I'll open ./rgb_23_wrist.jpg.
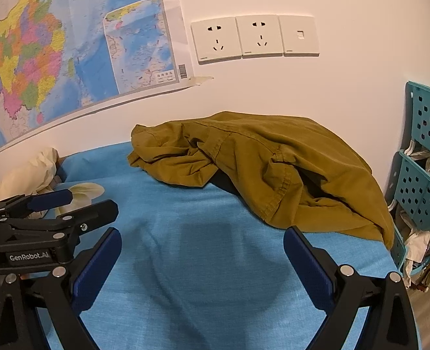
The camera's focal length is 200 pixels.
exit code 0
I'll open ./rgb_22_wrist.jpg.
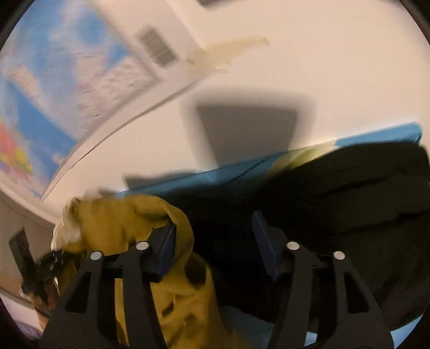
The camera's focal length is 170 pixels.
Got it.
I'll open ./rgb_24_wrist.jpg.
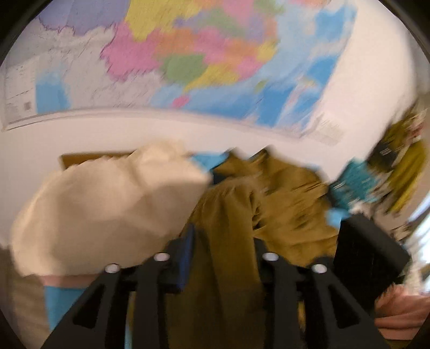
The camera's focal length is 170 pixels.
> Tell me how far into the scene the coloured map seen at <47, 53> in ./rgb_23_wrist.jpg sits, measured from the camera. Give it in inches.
11.2 inches
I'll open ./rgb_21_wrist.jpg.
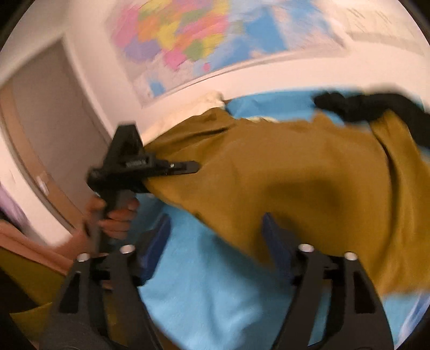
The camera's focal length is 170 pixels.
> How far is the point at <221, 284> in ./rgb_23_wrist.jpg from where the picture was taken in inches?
6.2 inches
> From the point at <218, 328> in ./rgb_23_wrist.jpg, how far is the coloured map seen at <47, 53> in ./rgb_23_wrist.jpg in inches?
23.3 inches
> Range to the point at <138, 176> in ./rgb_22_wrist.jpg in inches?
8.0 inches
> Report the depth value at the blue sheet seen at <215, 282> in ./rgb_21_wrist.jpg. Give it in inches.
5.3 inches
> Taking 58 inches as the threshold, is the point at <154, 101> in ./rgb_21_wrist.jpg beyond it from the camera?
nope
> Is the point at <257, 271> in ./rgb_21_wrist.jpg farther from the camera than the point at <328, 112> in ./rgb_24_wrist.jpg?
nope
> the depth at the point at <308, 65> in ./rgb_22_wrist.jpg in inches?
2.9 inches
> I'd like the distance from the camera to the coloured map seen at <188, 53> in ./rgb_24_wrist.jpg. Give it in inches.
9.4 inches
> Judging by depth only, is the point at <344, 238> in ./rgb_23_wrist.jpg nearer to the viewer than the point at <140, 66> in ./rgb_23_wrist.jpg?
yep
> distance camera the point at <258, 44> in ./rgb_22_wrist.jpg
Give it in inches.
2.8 inches
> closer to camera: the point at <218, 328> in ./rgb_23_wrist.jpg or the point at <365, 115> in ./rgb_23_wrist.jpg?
the point at <218, 328> in ./rgb_23_wrist.jpg
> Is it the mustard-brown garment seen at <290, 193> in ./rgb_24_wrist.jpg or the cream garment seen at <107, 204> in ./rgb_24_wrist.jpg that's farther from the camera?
the mustard-brown garment
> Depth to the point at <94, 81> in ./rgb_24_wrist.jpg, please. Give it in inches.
8.2 inches
